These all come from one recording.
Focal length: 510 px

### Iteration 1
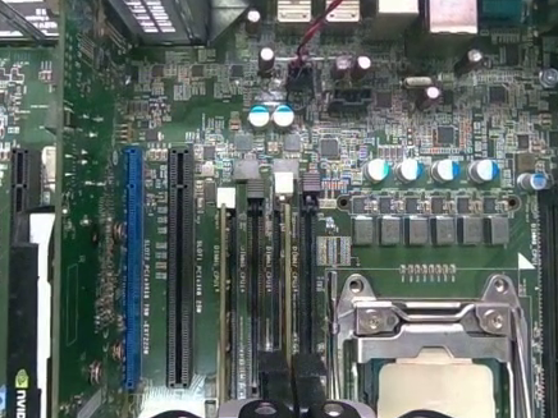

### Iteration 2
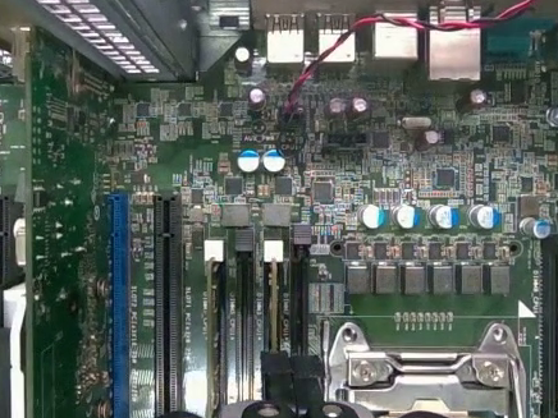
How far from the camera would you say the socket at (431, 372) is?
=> 192 mm
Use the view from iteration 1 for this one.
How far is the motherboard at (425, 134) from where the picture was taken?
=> 201 mm
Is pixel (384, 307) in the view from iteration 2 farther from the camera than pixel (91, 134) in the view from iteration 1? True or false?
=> True
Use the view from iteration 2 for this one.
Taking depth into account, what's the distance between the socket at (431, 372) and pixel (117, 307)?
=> 118 mm
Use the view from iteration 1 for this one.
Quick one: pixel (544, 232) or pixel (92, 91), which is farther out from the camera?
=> Pixel (544, 232)
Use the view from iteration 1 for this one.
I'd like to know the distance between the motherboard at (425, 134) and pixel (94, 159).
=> 125 mm
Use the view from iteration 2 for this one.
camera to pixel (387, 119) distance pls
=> 191 mm
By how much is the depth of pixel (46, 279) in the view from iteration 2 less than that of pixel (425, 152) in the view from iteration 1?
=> 72 mm
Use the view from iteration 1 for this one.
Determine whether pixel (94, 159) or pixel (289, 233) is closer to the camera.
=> Pixel (94, 159)
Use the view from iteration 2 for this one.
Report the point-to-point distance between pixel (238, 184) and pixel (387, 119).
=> 61 mm
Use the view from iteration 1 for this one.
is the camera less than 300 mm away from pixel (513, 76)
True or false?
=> True
